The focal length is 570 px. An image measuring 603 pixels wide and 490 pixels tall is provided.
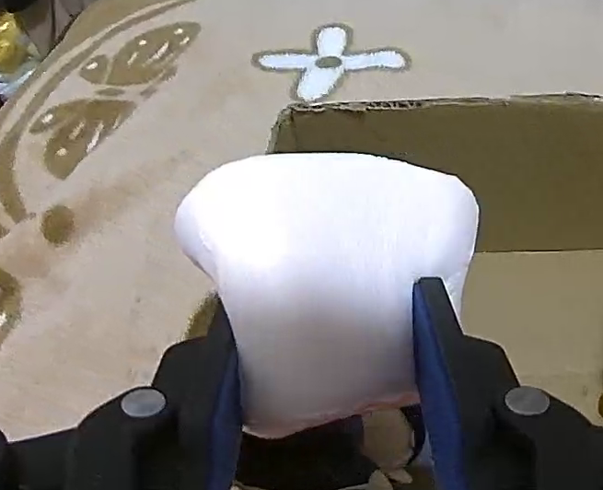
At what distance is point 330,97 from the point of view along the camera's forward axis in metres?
0.379

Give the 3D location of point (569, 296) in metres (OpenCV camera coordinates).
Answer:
(0.136, 0.030, 0.269)

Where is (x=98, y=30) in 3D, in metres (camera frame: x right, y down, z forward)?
(-0.210, -0.209, 0.520)

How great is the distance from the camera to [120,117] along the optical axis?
40.7 cm

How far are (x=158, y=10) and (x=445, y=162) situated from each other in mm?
403

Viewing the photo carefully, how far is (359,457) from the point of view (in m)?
0.184

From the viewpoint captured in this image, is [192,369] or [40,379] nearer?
[192,369]

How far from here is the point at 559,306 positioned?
0.877ft

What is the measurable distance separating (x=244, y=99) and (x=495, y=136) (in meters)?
0.218

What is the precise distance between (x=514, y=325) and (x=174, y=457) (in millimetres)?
225

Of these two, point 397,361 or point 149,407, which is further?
point 397,361

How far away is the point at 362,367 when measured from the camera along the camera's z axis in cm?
11.8

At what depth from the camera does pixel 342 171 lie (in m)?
0.125

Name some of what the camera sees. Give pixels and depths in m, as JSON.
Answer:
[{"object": "white cushion", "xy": [329, 267], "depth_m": 0.118}]

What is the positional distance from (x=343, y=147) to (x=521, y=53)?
0.821 ft

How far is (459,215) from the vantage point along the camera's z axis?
0.406 feet

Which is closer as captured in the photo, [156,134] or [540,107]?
[540,107]

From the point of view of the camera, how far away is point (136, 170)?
0.360m
